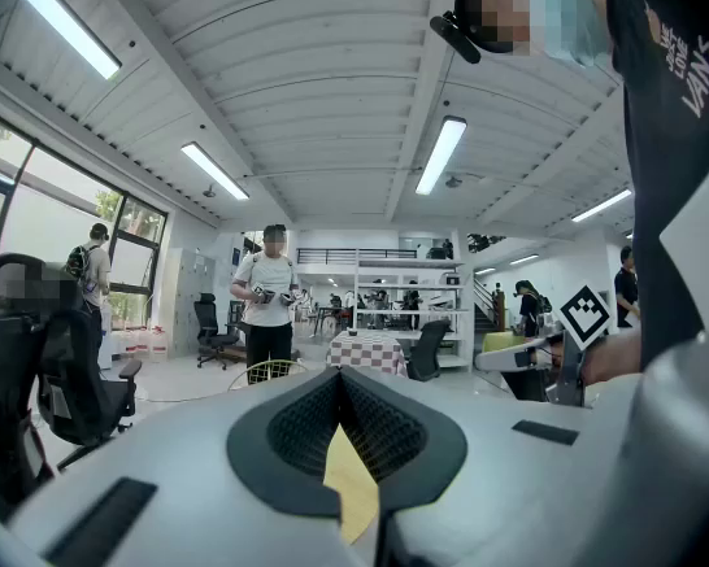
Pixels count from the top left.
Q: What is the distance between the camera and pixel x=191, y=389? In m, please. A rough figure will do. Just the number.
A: 1.8
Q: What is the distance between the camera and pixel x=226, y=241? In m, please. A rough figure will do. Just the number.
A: 4.6
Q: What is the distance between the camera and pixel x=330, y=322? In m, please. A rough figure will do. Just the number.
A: 5.7
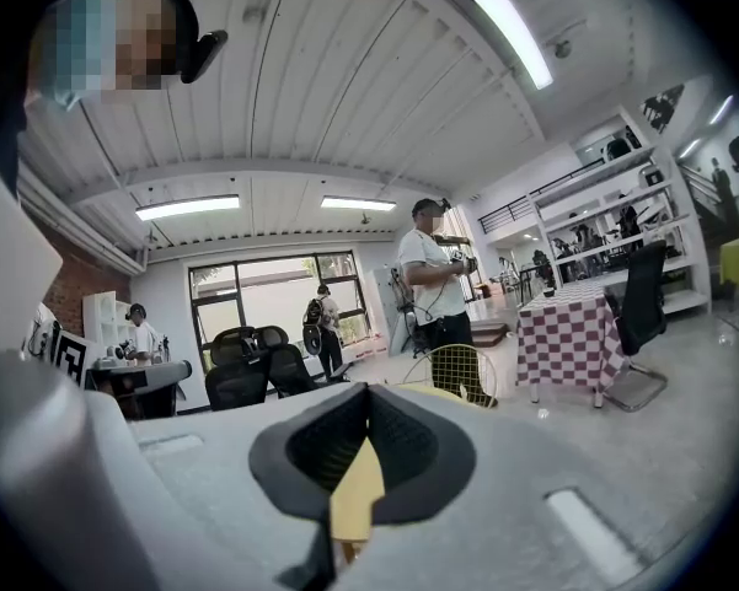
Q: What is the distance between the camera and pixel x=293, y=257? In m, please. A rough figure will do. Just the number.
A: 4.1
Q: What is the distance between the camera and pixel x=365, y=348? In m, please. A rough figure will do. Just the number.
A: 3.9
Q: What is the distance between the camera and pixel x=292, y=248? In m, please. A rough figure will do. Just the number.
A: 3.8
